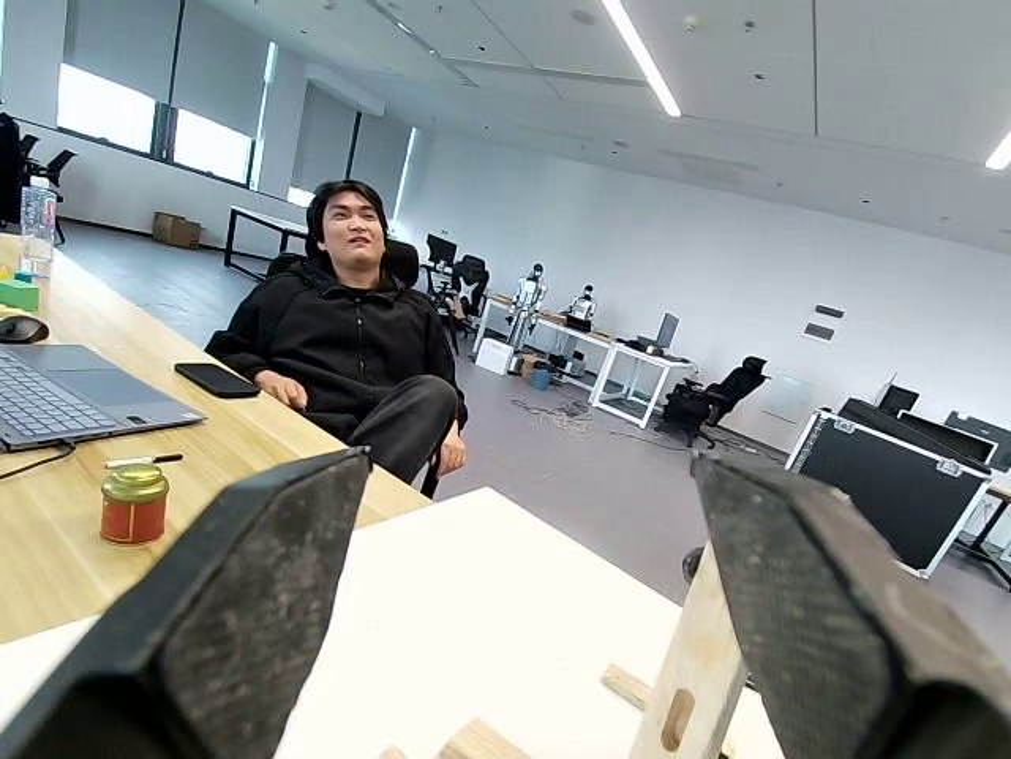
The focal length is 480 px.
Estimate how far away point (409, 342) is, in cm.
115.5
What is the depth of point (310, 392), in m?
1.042
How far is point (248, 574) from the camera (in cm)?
6.1
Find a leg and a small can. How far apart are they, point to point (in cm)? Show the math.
Leg: pixel (405, 427), depth ≈ 91.8 cm
Small can: pixel (135, 489), depth ≈ 46.8 cm
Difference across the image ≈ 16.2 cm
Depth difference = 91.8 - 46.8 = 45.0 cm
Distance = √(difference across the image² + depth difference²) = √(16.2² + 45.0²) = 47.8 cm
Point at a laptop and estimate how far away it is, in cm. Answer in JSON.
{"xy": [60, 391], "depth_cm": 68.0}
